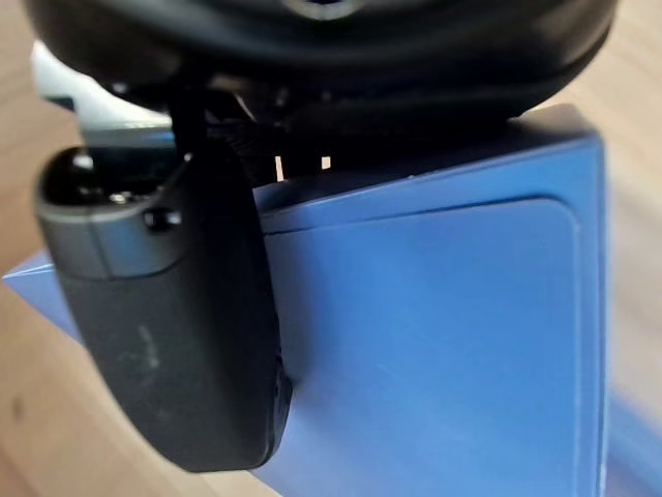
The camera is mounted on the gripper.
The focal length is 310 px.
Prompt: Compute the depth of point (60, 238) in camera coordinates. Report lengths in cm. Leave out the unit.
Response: 5.2

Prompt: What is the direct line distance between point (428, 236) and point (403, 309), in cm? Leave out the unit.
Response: 2.1

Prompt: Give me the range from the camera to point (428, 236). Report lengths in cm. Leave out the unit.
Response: 6.4

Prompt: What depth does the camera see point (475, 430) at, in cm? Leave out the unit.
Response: 8.9

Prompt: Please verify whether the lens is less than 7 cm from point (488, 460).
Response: No

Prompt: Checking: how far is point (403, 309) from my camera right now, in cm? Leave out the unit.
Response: 7.5

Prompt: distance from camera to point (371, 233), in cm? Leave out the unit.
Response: 6.6

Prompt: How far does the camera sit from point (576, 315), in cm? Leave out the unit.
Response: 6.5

